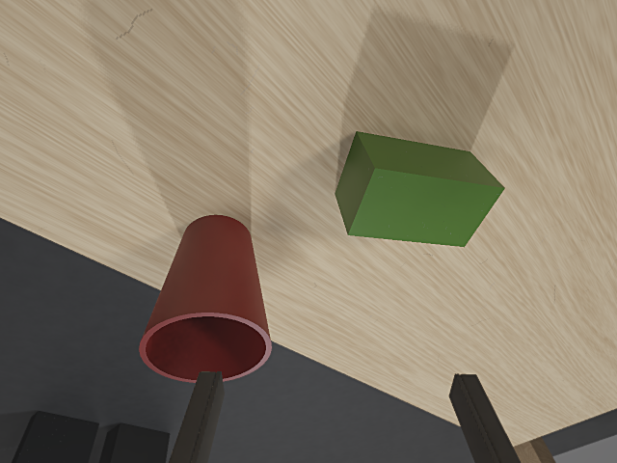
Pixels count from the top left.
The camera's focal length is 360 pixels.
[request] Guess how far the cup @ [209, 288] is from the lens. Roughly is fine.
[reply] approximately 7 inches
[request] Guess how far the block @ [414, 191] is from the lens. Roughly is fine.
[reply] approximately 8 inches
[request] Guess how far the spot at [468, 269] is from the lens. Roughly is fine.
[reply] approximately 12 inches
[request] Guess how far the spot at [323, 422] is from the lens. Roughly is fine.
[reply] approximately 89 inches
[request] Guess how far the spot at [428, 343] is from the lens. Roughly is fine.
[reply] approximately 15 inches
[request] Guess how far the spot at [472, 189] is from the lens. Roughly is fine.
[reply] approximately 8 inches
